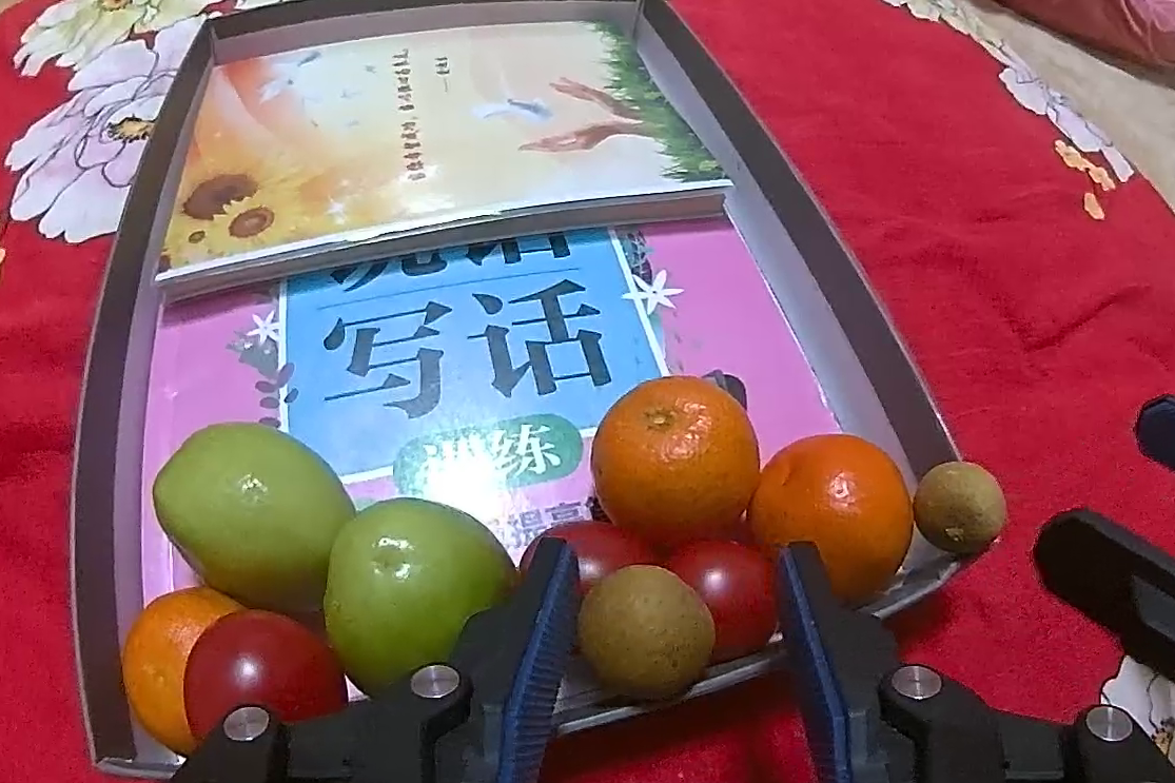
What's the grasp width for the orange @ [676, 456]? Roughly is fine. It measures about 4 centimeters.
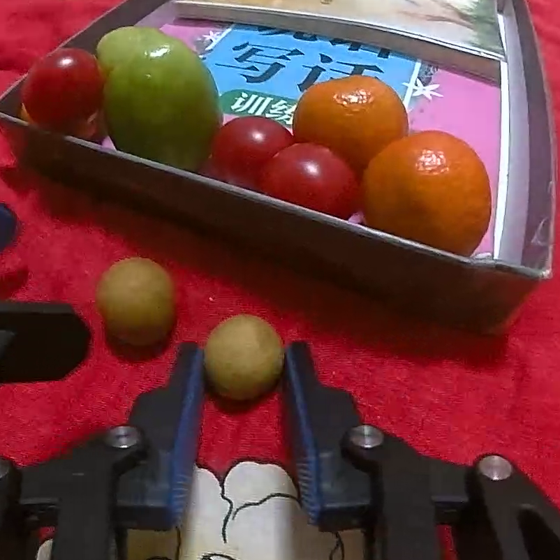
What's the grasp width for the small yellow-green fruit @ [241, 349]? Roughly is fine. It measures about 2 centimeters.
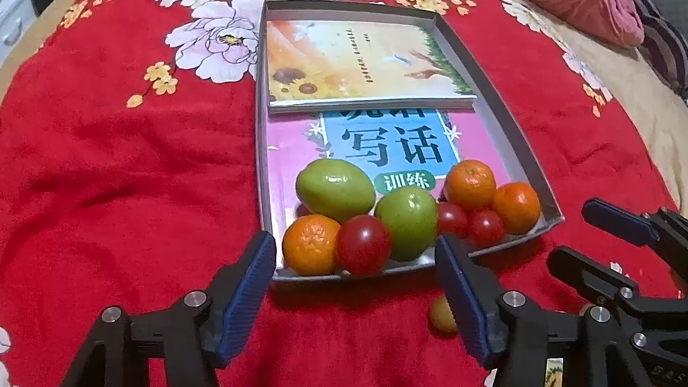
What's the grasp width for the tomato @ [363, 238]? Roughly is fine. It measures about 3 centimeters.
